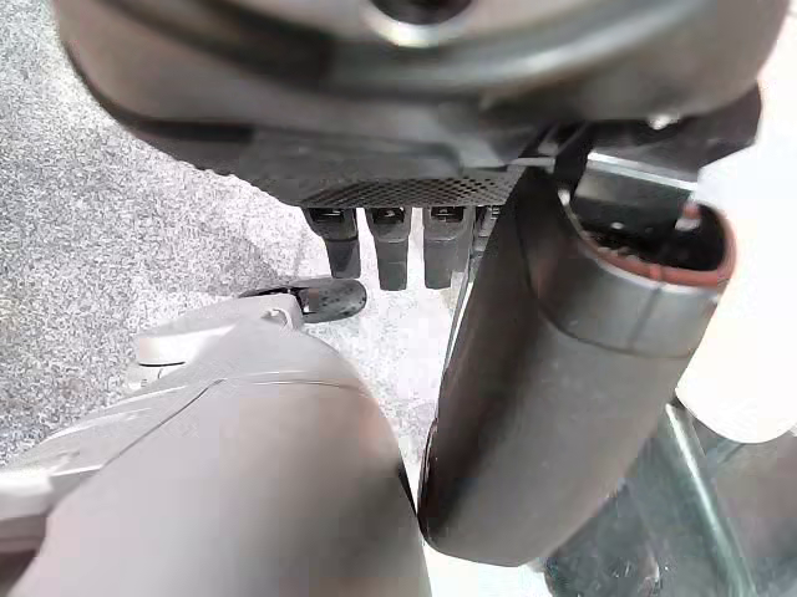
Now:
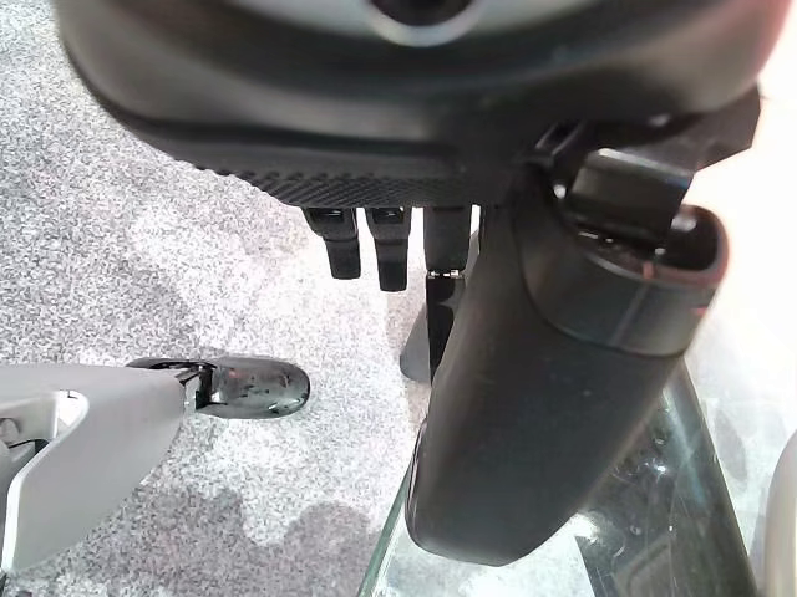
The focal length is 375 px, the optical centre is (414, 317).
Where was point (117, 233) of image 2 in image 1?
[186, 201]
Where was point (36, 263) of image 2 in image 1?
[138, 240]
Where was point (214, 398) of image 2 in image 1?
[305, 310]
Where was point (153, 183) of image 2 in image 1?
hidden
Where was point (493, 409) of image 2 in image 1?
on the gripper
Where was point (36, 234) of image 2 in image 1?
[128, 217]
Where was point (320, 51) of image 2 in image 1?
on the gripper
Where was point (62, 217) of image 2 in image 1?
[141, 198]
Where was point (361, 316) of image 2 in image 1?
hidden
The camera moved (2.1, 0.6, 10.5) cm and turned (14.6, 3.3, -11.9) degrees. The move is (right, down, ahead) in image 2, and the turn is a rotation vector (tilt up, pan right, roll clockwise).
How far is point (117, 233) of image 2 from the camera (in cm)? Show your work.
Same point in image 1: (186, 201)
Lens distortion: small
With the camera's turn undone = (186, 201) rotated by (-14.6, -3.3, 11.9) degrees = (189, 252)
Parallax in x = 189 − 117 = 72 px
Pixels from centre = 189 − 414 = -225 px
Depth = (focal length × move right − pixels from centre × move ahead) ÷ parallax = (375 × 2.1 − (-225) × 10.5) ÷ 72 = (787.5 − (-2362.5)) ÷ 72 = 3150 ÷ 72 = 43.8 cm
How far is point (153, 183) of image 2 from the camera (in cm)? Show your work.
Same point in image 1: hidden, so can't triangulate
Depth by eye ≈ 46.1 cm
